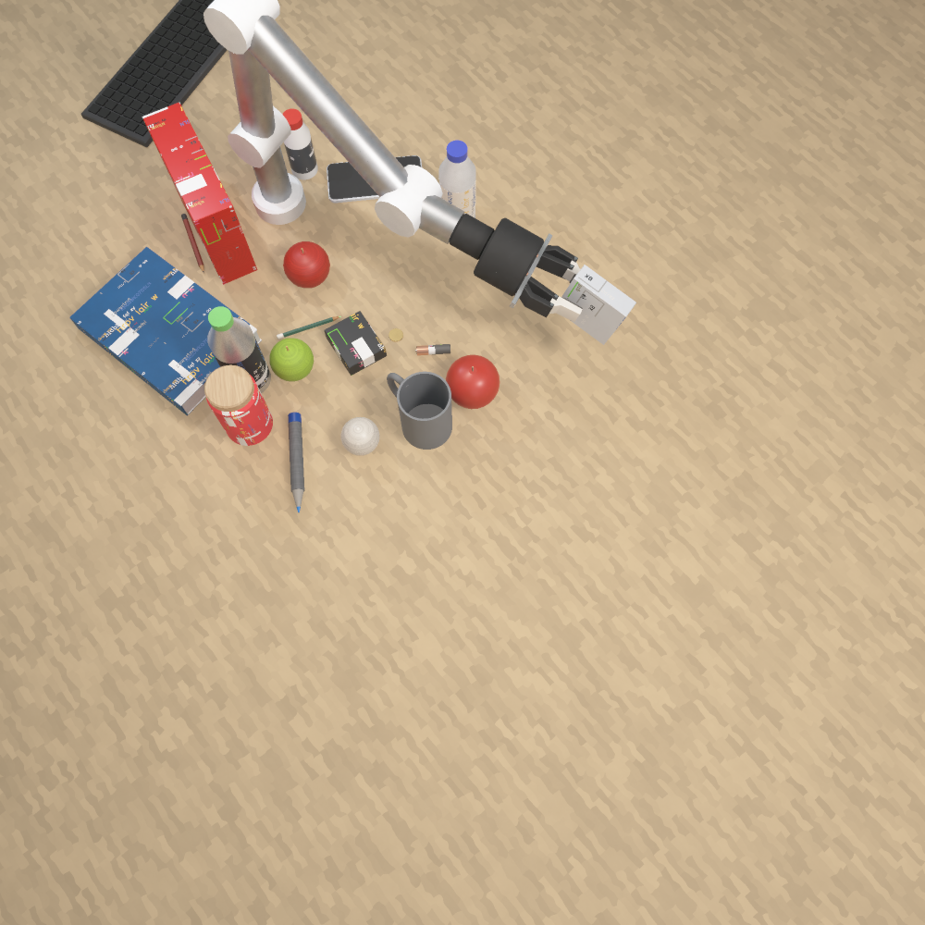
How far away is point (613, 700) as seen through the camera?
1.170 meters

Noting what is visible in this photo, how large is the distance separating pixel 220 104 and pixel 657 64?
742 millimetres

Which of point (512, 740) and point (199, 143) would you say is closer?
point (512, 740)

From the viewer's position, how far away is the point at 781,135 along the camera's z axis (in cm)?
149.5

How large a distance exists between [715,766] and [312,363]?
0.768m

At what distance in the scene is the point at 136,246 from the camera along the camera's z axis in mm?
1425

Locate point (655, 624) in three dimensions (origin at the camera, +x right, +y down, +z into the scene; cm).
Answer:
(25.5, 21.5, 120.5)

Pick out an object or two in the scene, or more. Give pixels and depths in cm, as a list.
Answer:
- mug [424, 403]: 131.8 cm
- battery [433, 350]: 134.1 cm

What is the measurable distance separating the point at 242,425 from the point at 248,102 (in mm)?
427

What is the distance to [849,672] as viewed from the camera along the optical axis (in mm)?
1181

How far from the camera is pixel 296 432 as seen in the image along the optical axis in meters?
1.288

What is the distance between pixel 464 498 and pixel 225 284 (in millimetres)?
506

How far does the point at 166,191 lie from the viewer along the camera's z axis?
1.462 meters

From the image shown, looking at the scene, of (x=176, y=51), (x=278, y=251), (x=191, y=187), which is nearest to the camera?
(x=191, y=187)

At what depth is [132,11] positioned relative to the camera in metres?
1.602

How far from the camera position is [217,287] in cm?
139.7

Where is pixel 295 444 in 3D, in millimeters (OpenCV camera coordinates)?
(-235, -25, 1281)

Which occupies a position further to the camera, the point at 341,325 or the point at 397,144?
the point at 397,144
